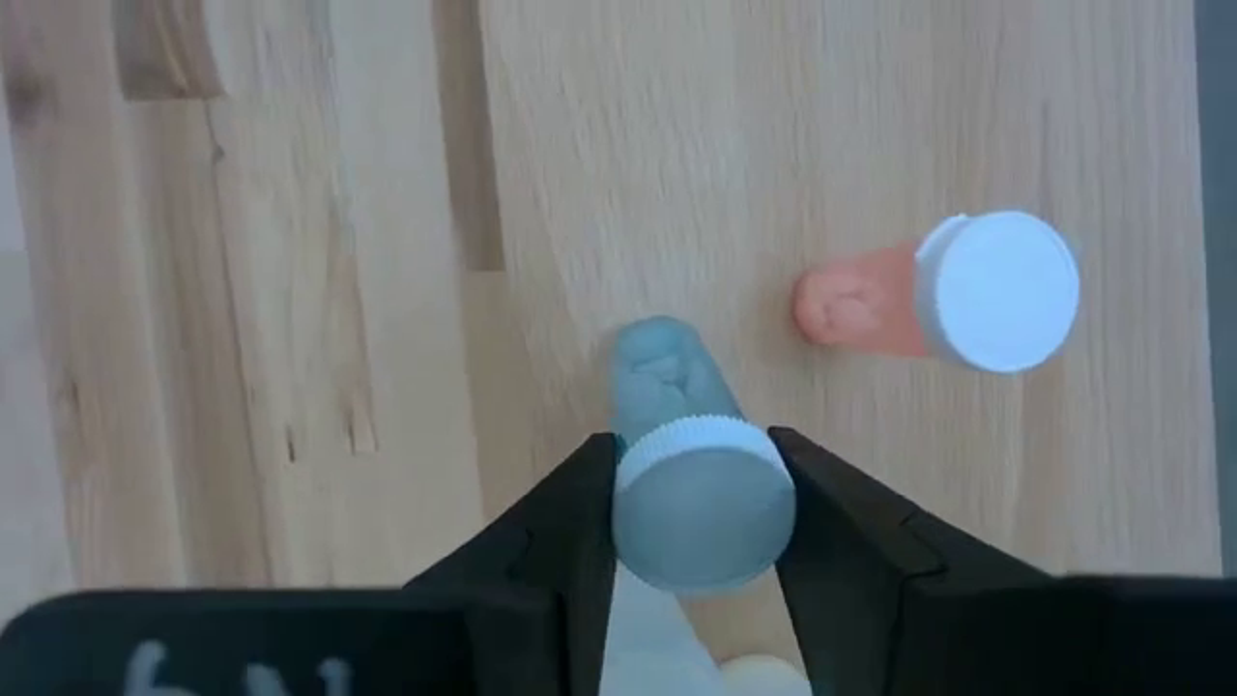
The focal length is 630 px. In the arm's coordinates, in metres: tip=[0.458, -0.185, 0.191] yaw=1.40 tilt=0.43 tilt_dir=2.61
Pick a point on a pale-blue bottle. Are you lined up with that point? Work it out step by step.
Pale-blue bottle: pixel (673, 455)
Going straight down, the gripper lands at: (687, 458)
Gap right in the image: about -0.008 m
Gap up in the image: about 0.004 m
Image right, in the arm's axes = (cos(yaw), sin(yaw)) = (cos(1.40), sin(1.40)) = (0.170, 0.985)
Image up, in the arm's axes = (-sin(yaw), cos(yaw)) = (-0.985, 0.170)
Move = gap right * image right + gap up * image up = -0.008 * (0.170, 0.985) + 0.004 * (-0.985, 0.170) = (-0.005, -0.007) m
Goal = tip + move = (0.458, -0.185) + (-0.005, -0.007) = (0.453, -0.192) m
Distance to move = sqrt((-0.005)^2 + (-0.007)^2) = 0.009 m
Lined up (within 0.02 m)? 0.009 < 0.02, so yes
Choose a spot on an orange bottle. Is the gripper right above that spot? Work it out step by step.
Orange bottle: pixel (936, 300)
Going straight down, the gripper lands at: (687, 458)
Gap right in the image: about 0.036 m
Gap up in the image: about 0.027 m
Image right, in the arm's axes = (cos(yaw), sin(yaw)) = (cos(1.40), sin(1.40)) = (0.170, 0.985)
Image up, in the arm's axes = (-sin(yaw), cos(yaw)) = (-0.985, 0.170)
Move = gap right * image right + gap up * image up = 0.036 * (0.170, 0.985) + 0.027 * (-0.985, 0.170) = (-0.020, 0.040) m
Goal = tip + move = (0.458, -0.185) + (-0.020, 0.040) = (0.438, -0.145) m
Distance to move = sqrt((-0.020)^2 + 0.040^2) = 0.045 m
Lined up (within 0.02 m)? 0.045 >= 0.02, so no
